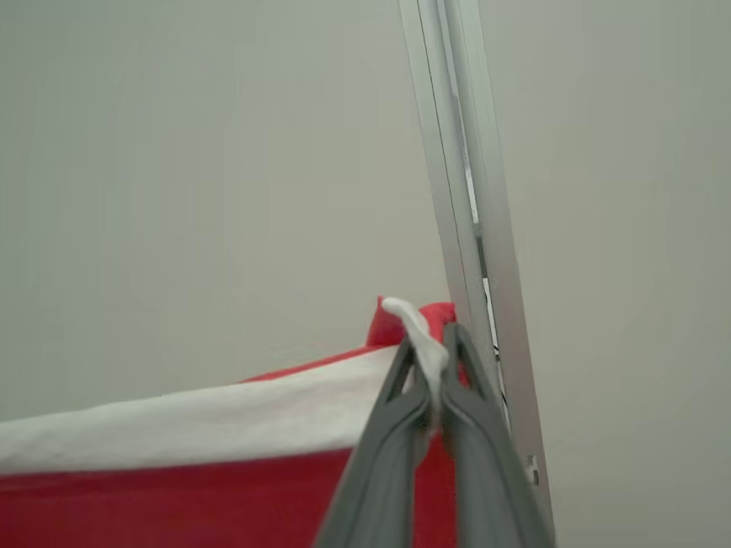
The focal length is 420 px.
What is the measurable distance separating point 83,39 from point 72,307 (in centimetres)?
31.8

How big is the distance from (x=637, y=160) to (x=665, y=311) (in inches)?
6.22

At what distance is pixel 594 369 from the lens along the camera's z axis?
0.413m

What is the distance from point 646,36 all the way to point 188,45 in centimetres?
48.4

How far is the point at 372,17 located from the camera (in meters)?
0.437

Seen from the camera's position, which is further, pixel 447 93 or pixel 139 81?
pixel 139 81

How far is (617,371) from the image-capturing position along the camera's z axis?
1.319 ft

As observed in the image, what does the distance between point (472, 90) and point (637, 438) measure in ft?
1.299

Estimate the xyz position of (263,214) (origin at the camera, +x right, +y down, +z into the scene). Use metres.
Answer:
(-0.110, -0.065, 0.483)

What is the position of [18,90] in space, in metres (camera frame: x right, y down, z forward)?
(-0.410, -0.217, 0.557)

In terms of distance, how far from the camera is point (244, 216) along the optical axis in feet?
1.604

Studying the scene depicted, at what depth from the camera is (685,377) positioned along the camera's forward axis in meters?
0.371

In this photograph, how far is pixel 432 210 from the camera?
0.429 metres

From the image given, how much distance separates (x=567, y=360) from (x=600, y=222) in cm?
15.3

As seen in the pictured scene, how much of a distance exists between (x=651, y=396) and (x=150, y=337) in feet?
1.878

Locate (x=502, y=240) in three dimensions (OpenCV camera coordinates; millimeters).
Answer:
(141, -36, 418)

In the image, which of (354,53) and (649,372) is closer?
(649,372)

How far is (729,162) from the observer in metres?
0.357

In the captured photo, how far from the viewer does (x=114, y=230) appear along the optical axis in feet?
1.763

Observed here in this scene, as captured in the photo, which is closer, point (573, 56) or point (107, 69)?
point (573, 56)

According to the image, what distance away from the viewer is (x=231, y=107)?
19.21 inches
